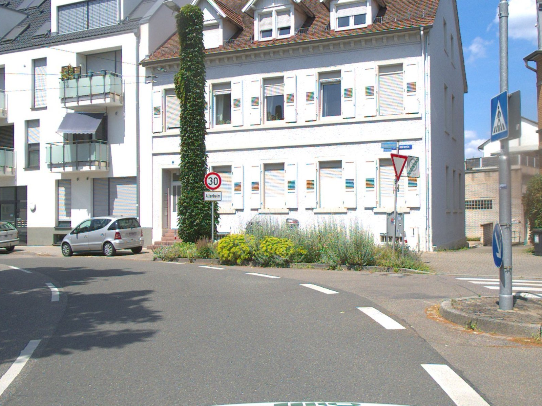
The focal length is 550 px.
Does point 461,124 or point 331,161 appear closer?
point 331,161

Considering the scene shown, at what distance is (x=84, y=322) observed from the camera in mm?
7545

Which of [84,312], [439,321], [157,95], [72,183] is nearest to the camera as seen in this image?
[439,321]

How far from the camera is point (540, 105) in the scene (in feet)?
76.3

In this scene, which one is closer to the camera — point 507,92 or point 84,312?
point 507,92

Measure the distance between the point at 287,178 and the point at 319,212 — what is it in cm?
198

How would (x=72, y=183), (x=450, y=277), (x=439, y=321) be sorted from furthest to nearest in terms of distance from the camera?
(x=72, y=183)
(x=450, y=277)
(x=439, y=321)

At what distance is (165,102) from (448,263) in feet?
50.5

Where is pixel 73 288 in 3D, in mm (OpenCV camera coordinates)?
(-3947, 1631, 11099)

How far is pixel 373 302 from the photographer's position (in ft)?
28.5

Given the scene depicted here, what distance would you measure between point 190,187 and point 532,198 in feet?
41.2

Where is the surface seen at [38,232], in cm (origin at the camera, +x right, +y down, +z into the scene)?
(-1224, 149, 2923)

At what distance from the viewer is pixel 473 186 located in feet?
145

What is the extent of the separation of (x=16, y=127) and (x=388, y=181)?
66.6ft

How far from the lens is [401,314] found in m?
7.80

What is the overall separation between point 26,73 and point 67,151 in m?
5.83

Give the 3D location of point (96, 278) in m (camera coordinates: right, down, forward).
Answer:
(-4.07, 1.68, 12.88)

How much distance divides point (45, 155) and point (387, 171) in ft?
59.3

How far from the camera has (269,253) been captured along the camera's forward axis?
15963mm

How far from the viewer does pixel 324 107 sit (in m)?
23.6

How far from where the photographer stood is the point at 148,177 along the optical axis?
26.3 m

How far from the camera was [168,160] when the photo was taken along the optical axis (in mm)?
25941

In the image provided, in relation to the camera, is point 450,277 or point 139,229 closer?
point 450,277
